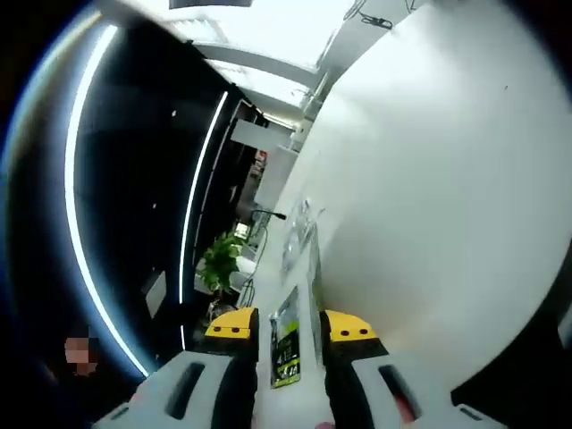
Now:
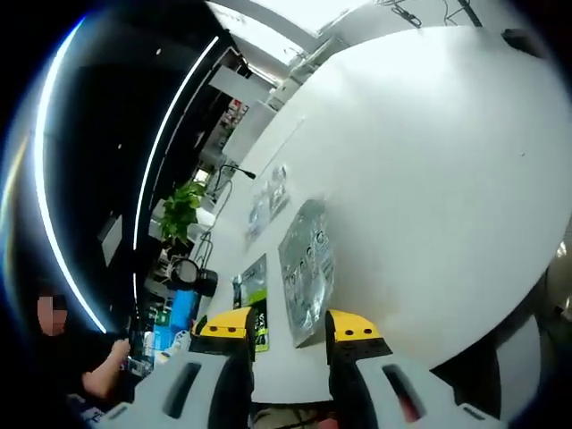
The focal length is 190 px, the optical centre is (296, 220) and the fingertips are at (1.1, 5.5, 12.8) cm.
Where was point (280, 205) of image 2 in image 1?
[306, 235]
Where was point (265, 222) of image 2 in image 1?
[296, 255]
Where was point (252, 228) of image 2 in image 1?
[285, 263]
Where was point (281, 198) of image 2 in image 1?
[307, 229]
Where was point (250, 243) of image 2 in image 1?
[285, 279]
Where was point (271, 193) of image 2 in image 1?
[299, 227]
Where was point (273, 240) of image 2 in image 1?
[302, 270]
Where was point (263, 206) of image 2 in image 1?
[293, 241]
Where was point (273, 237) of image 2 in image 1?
[303, 267]
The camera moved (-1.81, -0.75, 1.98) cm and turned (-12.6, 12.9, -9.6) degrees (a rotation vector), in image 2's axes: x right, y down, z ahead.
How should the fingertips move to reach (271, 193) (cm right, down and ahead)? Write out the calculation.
In image 1: (299, 227)
Lens distortion: too large to triangulate
Estimated depth ≈ 30.1 cm
Right of the camera = (x − centre x) × depth / focal length = (271 − 296) × 30.1 / 190 = -4.0 cm
Down from the camera = (y − centre y) × depth / focal length = (193 − 220) × 30.1 / 190 = -4.3 cm
From the fingertips = (right, down, depth) − fingertips = (-4.0, -4.3, 30.1) − (1.1, 5.5, 12.8) = (-5.1, -9.8, 17.3) cm
Would closing now pinch that exact spot? no
